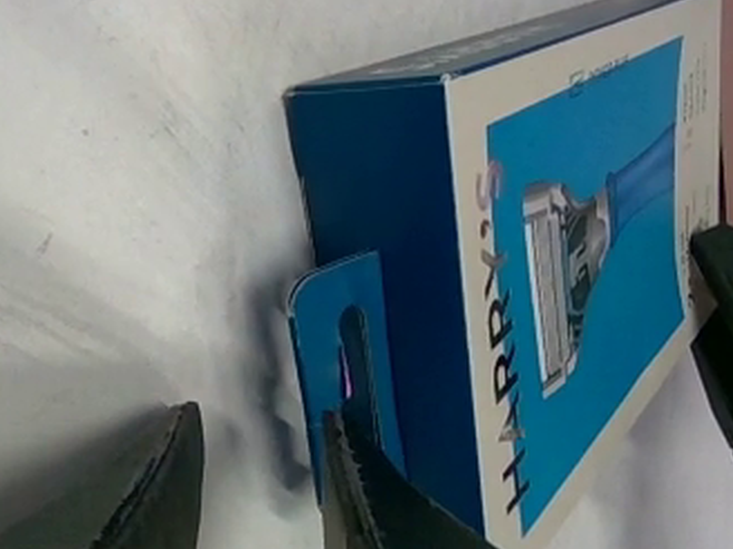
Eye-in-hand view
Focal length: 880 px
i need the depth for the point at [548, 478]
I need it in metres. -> roughly 0.205 m
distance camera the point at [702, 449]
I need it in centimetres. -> roughly 46.8 cm
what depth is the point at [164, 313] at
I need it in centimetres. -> roughly 14.3 cm
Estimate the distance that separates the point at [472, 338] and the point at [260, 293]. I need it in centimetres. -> roughly 4.0 cm
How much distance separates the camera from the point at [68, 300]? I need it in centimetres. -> roughly 12.7 cm
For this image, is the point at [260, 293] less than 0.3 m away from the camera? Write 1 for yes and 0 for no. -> 1
